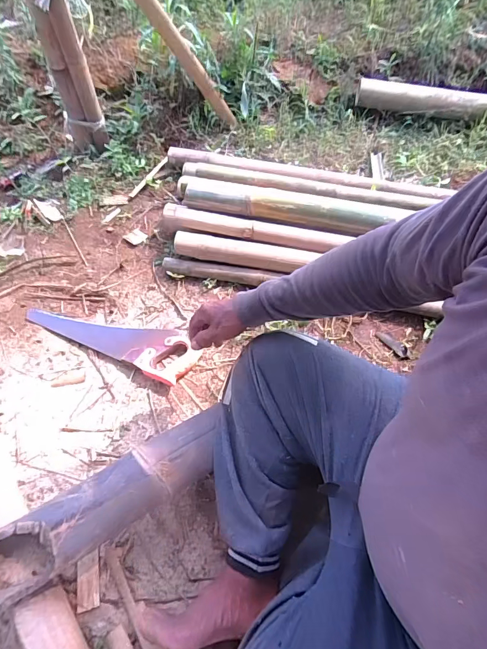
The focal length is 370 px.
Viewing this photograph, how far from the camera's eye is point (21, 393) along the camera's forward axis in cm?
85.5

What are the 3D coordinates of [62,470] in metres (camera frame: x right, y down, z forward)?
(-0.358, 0.290, 0.750)

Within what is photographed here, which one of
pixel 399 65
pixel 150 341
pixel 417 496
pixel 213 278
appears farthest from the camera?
pixel 399 65

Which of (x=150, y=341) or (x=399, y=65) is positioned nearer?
(x=150, y=341)

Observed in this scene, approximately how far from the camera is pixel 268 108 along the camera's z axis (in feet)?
4.467

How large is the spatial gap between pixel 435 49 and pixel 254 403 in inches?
65.97

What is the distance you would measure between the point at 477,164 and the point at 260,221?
0.887 meters

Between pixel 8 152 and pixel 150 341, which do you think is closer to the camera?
pixel 150 341

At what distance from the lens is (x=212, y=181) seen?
1059mm

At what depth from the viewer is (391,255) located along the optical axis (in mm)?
394

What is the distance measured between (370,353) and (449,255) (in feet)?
1.947

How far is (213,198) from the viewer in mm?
1004

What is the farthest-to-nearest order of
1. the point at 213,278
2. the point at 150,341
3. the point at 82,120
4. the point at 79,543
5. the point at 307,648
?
the point at 82,120, the point at 213,278, the point at 150,341, the point at 79,543, the point at 307,648

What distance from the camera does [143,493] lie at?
0.578 metres

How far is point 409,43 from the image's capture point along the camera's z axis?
58.36 inches

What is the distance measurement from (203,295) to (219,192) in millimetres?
295

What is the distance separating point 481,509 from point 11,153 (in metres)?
1.614

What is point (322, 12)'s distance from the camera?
5.198ft

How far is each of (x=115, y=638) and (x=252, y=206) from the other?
0.918 m

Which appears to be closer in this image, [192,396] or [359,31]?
[192,396]

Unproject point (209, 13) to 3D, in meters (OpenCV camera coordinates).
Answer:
(-0.133, -1.235, 1.475)

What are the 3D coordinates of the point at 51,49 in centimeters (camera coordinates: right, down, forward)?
(-53.8, -77.2, 105.3)

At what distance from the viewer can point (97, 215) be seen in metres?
1.177
